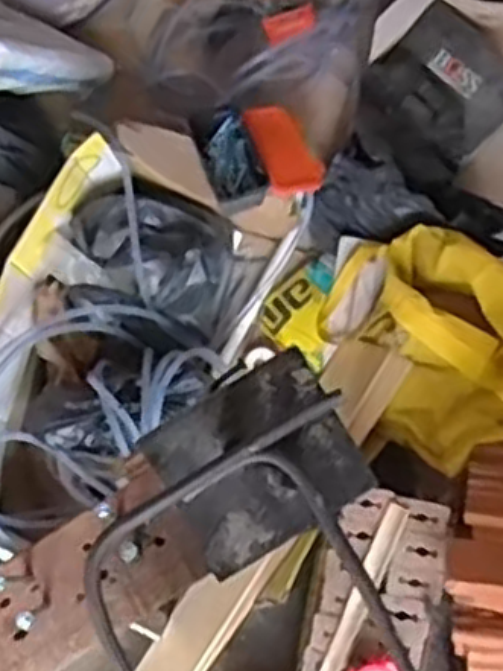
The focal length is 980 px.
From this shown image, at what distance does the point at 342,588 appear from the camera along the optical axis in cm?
116.9

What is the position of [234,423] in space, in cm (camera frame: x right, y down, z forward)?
(-0.9, 4.2, 47.6)

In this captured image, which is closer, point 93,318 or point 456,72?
point 93,318

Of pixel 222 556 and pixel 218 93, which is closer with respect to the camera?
pixel 222 556

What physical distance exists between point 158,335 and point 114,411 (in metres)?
0.147

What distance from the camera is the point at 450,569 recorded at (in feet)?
3.677

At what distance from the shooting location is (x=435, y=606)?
3.770 ft

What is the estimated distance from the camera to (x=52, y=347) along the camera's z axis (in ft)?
4.272

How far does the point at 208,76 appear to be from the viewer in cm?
142.1

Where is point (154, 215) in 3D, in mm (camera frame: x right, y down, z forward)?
(-134, -165, 1324)

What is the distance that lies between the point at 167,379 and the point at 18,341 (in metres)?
0.202

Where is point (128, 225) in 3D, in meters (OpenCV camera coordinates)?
(-0.168, -0.150, 1.319)

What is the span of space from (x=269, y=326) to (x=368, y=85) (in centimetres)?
38.9

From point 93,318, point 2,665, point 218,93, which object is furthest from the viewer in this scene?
point 218,93

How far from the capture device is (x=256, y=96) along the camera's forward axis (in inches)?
57.45

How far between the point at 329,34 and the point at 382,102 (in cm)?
12.9

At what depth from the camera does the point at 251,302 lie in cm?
145.3

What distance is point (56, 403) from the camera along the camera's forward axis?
1243mm

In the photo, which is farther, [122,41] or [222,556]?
[122,41]

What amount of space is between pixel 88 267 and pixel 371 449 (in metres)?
0.447

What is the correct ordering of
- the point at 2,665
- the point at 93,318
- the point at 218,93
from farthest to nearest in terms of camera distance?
the point at 218,93, the point at 93,318, the point at 2,665

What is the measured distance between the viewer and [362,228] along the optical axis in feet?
4.689

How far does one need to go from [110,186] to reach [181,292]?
0.578 feet
